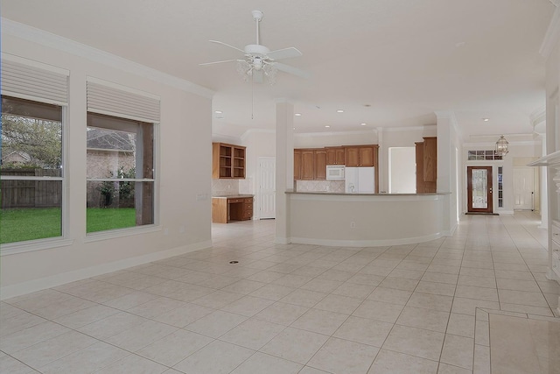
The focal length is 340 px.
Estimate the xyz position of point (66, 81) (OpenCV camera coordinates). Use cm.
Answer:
(-256, -126, 403)

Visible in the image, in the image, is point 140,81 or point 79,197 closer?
point 79,197

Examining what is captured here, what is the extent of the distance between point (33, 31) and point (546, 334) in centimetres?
519

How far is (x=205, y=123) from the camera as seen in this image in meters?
6.12

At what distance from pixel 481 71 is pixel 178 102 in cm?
470

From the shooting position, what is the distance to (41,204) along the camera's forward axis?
3.88 m

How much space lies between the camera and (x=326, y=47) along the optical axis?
4.11 metres

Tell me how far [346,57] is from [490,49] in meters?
1.75

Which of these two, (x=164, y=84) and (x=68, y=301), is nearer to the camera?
(x=68, y=301)

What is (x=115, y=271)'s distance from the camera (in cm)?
455

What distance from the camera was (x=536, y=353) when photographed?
1613mm

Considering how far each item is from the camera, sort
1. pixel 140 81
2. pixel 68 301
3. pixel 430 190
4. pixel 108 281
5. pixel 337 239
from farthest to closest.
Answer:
1. pixel 430 190
2. pixel 337 239
3. pixel 140 81
4. pixel 108 281
5. pixel 68 301

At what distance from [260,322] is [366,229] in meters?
4.01

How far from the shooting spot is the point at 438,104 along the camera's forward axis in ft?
22.9

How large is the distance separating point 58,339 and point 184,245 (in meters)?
3.13

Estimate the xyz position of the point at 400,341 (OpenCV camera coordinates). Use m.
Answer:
(0.91, 1.16, 2.54)

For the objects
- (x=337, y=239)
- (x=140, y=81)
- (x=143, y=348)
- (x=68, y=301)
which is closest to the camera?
(x=143, y=348)

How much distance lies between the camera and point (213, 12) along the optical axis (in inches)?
130

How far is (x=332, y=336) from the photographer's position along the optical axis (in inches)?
103

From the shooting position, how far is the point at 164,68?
498cm

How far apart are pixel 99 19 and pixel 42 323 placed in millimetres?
2956

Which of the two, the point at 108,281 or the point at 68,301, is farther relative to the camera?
the point at 108,281

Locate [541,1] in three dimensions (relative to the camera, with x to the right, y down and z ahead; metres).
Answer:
(2.38, -1.69, 3.06)
